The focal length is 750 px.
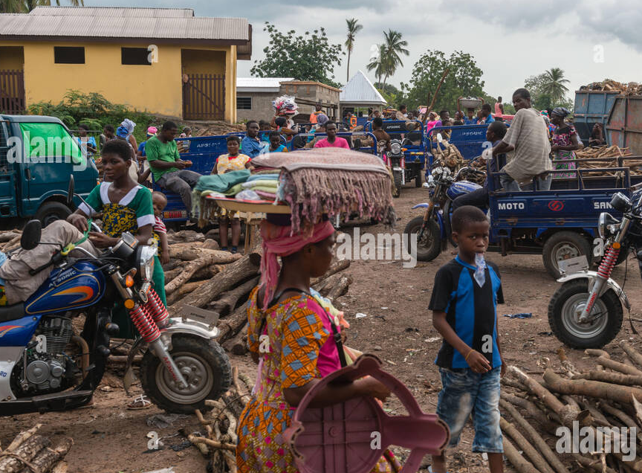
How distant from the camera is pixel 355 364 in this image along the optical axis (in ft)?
8.40

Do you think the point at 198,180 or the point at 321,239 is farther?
the point at 198,180

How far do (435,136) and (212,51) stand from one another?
45.4 feet

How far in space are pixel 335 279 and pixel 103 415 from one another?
357 cm

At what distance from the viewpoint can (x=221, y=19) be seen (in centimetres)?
2922

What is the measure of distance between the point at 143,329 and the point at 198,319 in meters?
0.56

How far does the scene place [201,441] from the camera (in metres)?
4.82

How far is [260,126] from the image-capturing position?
23.2 meters

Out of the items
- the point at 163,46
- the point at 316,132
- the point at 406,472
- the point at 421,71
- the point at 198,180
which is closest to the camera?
the point at 406,472

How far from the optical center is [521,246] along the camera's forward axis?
10.1 meters

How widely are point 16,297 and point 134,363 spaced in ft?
6.21

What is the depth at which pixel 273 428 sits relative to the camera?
2.78m

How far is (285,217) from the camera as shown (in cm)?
275

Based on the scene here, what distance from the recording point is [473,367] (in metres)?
4.01

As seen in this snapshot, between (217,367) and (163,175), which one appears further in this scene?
(163,175)

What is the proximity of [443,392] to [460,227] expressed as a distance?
99cm

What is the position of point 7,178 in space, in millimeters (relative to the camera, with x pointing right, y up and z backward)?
(-4893, 888, -12308)

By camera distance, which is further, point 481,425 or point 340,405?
point 481,425

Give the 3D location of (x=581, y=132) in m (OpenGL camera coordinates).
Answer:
(7.67, 3.08, -21.95)

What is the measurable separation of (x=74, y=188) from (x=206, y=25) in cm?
1711

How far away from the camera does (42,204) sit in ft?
41.5

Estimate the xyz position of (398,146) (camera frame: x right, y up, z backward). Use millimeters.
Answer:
(1948, 2234, -18937)

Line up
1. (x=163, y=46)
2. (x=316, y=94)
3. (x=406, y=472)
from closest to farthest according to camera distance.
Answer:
(x=406, y=472) → (x=163, y=46) → (x=316, y=94)
